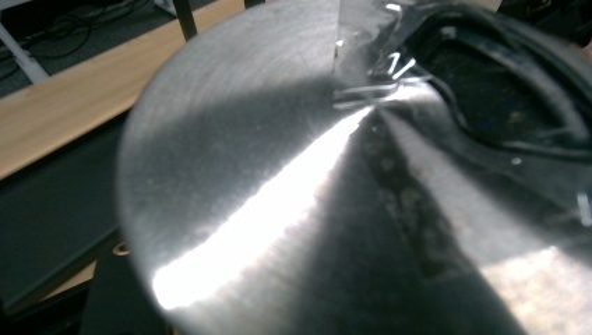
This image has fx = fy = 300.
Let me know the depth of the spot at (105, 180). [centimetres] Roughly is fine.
24 centimetres

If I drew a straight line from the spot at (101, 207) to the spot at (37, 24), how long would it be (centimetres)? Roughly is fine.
178 centimetres

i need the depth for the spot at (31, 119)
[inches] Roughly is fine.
11 inches

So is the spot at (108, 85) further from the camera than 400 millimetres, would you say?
No

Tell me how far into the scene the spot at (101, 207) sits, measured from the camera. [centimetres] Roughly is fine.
22 centimetres

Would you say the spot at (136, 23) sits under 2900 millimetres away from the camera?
Yes

